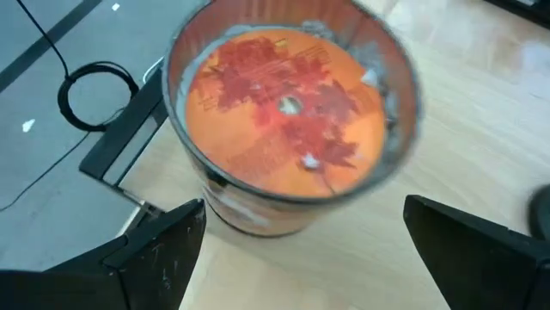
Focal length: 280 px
How much do I need to move up or down, in my own frame, to center the gripper on the orange label in cm? Reply in plain English.
Answer: Shift 3.8 cm up to line up.
What's the camera depth reading for the orange label in cm? Reply in plain English.
Answer: The orange label sits about 9.1 cm away.
Sideways move to line up with the orange label, please. Answer in cm. Reply in plain English.
Answer: Just about 0.7 cm to the left.
